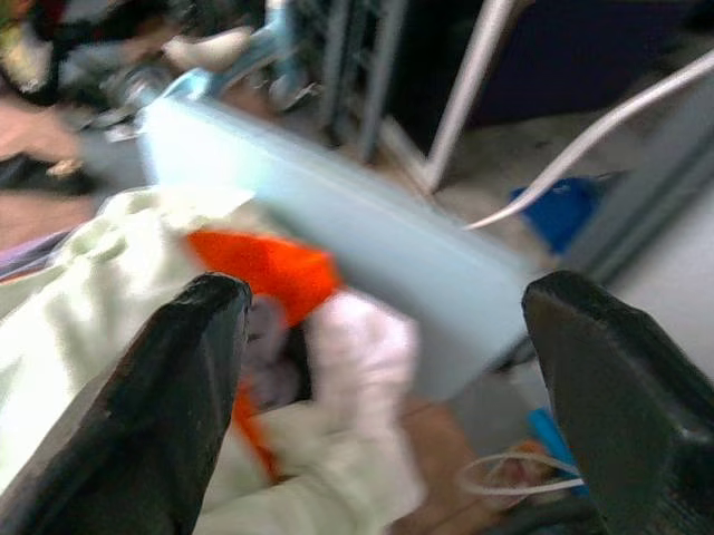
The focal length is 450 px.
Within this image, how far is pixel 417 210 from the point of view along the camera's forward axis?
0.301 metres

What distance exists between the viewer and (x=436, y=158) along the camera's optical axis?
3.871 ft

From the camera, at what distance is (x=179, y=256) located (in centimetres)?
25.3

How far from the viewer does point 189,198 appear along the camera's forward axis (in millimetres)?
339

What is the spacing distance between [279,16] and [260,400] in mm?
1131

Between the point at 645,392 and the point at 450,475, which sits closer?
the point at 645,392

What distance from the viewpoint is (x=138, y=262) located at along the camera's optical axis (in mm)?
236

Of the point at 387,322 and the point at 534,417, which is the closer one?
the point at 387,322

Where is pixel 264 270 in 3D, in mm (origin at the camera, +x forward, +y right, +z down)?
(297, -61, 5)

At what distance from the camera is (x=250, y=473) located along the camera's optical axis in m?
0.226

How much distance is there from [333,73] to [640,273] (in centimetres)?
86.8

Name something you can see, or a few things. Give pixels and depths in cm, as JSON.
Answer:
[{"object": "orange garment", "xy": [263, 269], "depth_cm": 29.7}]

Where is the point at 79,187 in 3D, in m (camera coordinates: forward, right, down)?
(1.045, -0.646, -0.173)

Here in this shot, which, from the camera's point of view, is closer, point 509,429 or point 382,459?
point 382,459

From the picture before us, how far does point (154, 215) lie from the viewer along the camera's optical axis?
273mm

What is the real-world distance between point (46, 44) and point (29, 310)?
130.8 cm

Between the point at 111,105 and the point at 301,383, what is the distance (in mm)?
1246

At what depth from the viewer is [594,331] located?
7.4cm
